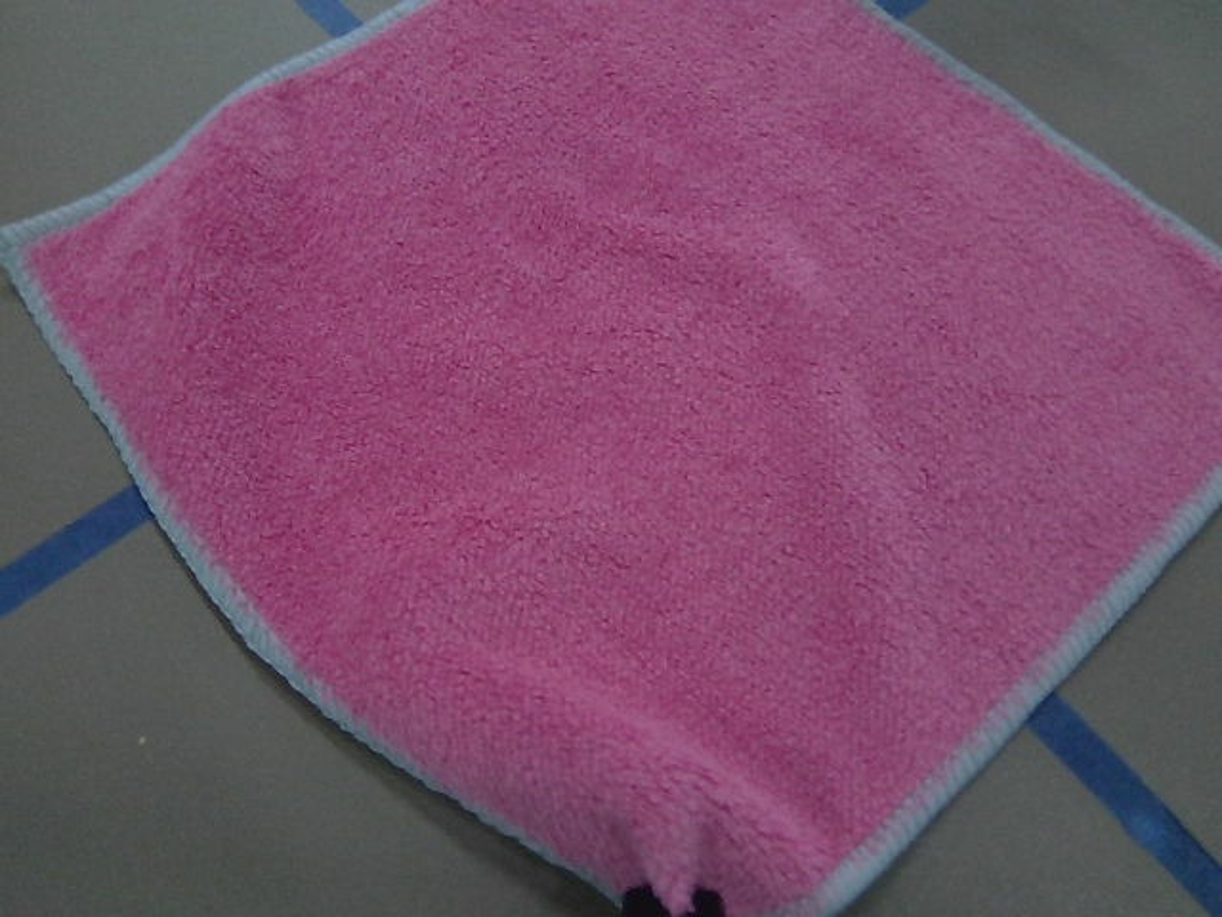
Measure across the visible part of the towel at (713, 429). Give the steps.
True size: about 24.9 cm
Opposite edges: (301, 58), (1026, 711)
Apparent size = sqrt((1026 - 301)^2 + (711 - 58)^2) = 976 px
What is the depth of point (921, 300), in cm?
21.7
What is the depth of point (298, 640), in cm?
18.3
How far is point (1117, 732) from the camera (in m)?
0.18
